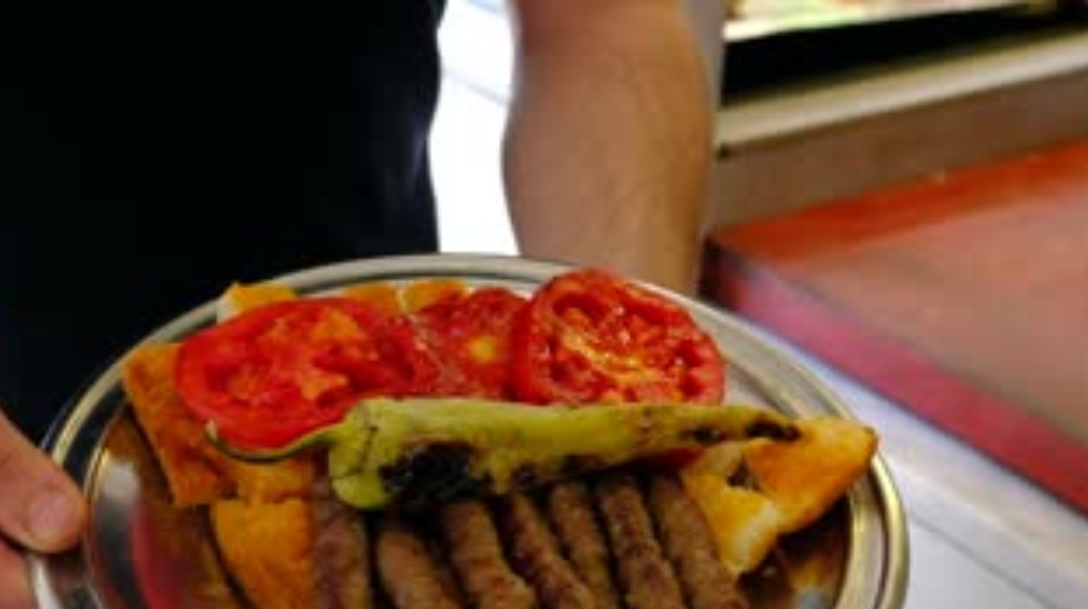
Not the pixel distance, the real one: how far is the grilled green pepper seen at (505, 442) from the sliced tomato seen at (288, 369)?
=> 0.081 metres
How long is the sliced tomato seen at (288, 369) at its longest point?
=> 0.076 metres
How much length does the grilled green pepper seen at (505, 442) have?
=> 0.185 metres
